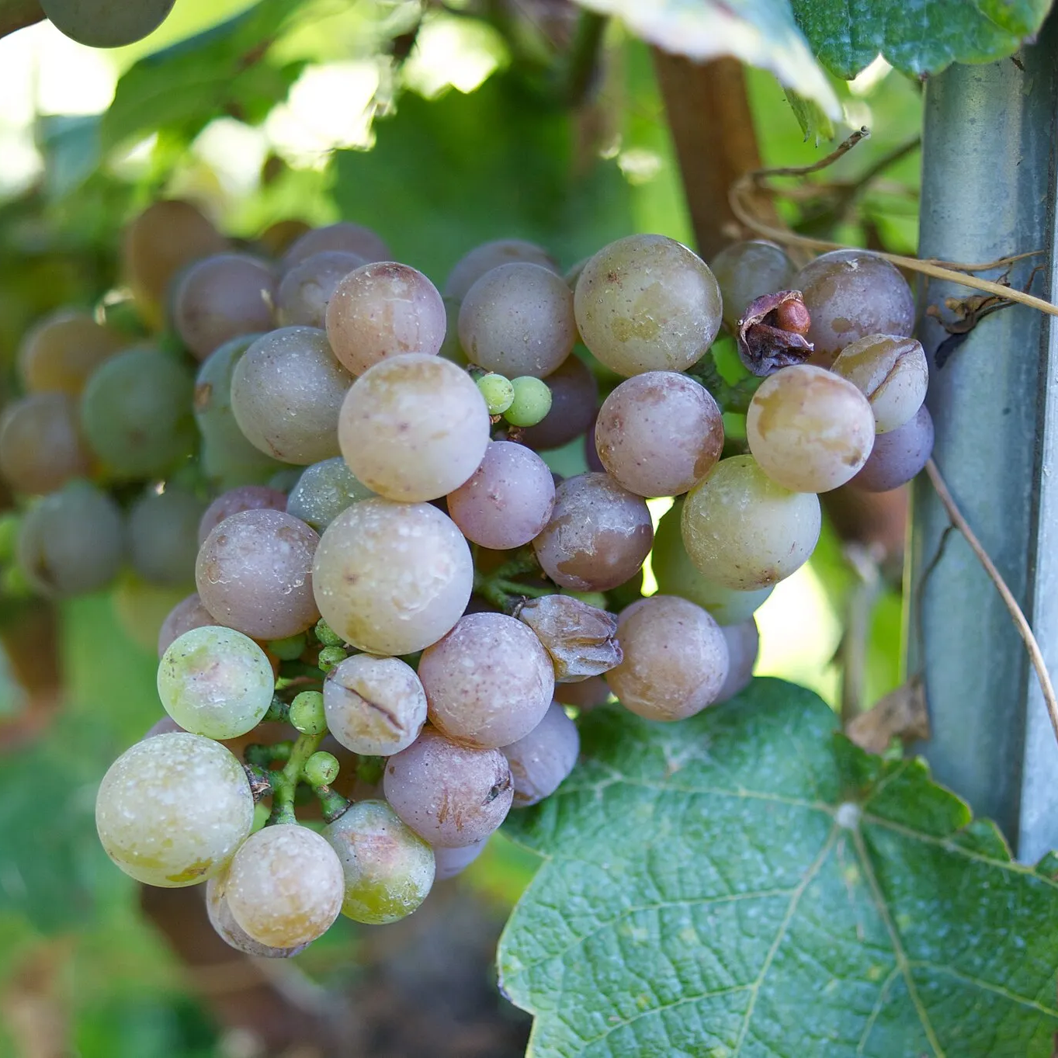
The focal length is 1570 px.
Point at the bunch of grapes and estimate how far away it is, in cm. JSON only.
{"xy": [428, 526], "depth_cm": 15.5}
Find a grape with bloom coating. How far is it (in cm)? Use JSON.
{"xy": [174, 809], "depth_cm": 15.3}
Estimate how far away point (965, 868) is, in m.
0.188
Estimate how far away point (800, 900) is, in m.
0.192
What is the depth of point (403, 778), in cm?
16.3
